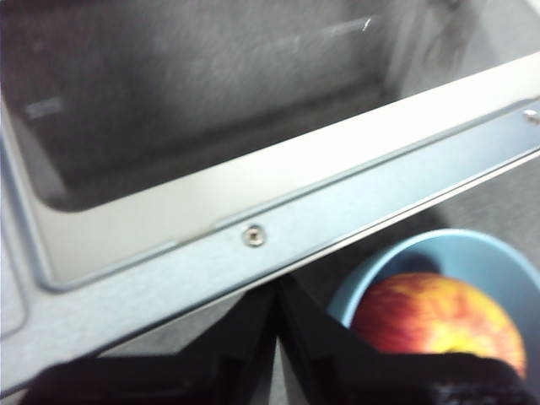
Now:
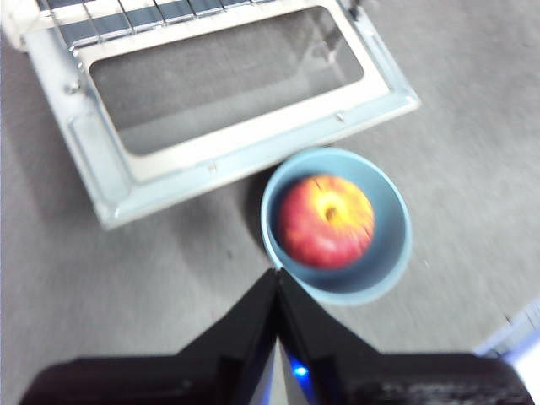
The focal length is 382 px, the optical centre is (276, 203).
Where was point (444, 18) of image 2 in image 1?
out of view
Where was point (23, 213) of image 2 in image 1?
out of view
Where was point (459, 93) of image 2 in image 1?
out of view
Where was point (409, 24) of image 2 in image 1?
out of view
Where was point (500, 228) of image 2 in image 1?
out of view
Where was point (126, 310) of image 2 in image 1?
out of view
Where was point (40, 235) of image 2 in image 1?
out of view
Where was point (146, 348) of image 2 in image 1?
out of view
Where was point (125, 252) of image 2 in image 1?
hidden
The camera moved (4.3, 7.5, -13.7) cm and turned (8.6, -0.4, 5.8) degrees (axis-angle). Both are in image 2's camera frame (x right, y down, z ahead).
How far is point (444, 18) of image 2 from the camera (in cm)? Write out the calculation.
Same point in image 1: out of view, so can't triangulate
Estimated depth ≈ 45.7 cm
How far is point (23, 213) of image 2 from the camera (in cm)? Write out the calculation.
Same point in image 1: out of view, so can't triangulate
Estimated depth ≈ 29.0 cm
